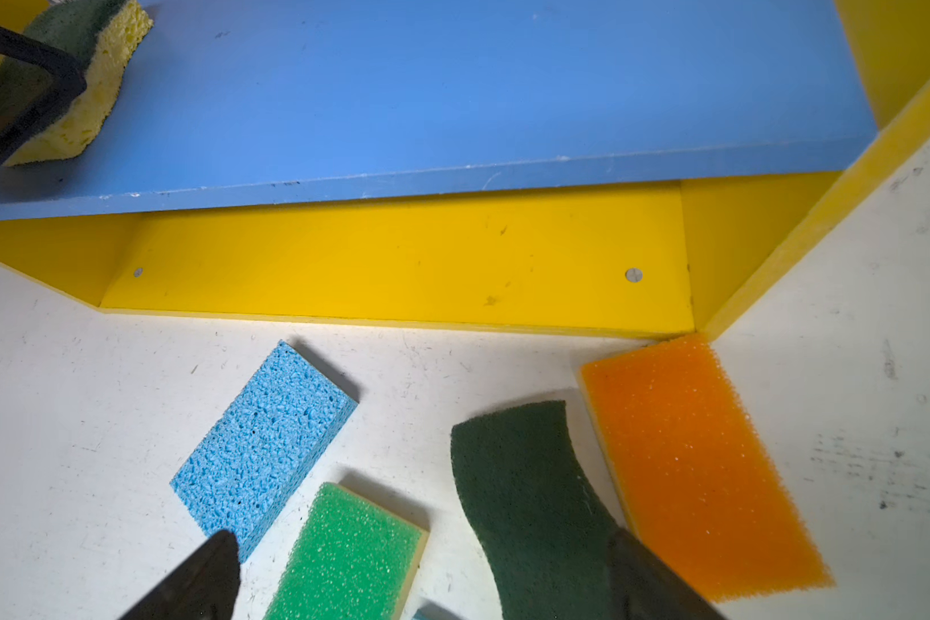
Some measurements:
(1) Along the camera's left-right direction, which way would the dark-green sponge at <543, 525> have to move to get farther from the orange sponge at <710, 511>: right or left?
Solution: left
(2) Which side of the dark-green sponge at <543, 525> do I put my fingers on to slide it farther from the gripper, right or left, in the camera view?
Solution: left
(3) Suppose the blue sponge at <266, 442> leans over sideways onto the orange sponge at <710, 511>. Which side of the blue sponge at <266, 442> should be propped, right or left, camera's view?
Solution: right
